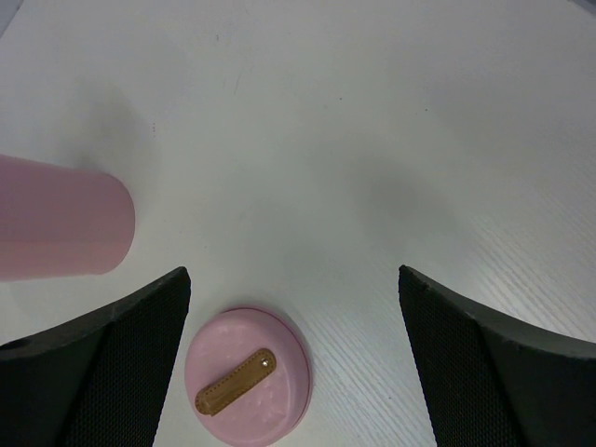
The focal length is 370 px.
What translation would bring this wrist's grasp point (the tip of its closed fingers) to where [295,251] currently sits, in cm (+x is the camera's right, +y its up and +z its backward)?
(0.1, -0.1, -14.2)

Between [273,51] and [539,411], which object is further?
[273,51]

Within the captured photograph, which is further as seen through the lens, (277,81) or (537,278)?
(277,81)

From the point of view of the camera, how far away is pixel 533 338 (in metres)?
0.076

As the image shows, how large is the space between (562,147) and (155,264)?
0.335 metres

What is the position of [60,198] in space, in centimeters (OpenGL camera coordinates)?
(-18.9, 2.1, -29.0)

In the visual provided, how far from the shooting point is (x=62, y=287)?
1.279ft

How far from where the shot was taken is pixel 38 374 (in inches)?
2.46

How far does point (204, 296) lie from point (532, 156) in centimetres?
27.2

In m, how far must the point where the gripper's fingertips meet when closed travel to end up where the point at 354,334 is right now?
0.143

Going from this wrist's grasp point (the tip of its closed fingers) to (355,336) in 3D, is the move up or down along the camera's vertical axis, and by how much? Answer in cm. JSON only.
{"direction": "down", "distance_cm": 6.3}

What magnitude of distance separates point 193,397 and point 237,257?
4.63 inches

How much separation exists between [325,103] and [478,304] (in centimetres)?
22.5

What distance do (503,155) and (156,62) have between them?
32.1cm

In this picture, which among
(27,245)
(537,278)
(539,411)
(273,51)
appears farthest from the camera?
(273,51)

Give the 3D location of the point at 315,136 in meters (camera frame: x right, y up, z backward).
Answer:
(0.015, 0.070, -0.290)

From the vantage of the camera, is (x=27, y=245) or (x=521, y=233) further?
(x=27, y=245)

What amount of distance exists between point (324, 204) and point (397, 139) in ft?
0.237

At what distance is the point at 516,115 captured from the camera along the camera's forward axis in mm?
238

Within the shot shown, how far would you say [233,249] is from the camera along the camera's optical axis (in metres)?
0.313

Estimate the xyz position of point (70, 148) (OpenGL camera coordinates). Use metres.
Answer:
(-0.249, 0.084, -0.397)

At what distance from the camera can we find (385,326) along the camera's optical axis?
262 mm

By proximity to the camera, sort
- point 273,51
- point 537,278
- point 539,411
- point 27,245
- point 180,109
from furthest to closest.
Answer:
1. point 180,109
2. point 273,51
3. point 27,245
4. point 537,278
5. point 539,411

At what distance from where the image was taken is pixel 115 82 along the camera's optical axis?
0.377m

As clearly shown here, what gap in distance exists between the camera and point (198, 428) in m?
0.317

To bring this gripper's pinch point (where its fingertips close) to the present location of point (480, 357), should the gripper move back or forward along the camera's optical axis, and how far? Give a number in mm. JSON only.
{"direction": "back", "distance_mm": 67}

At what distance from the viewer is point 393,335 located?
10.22 inches
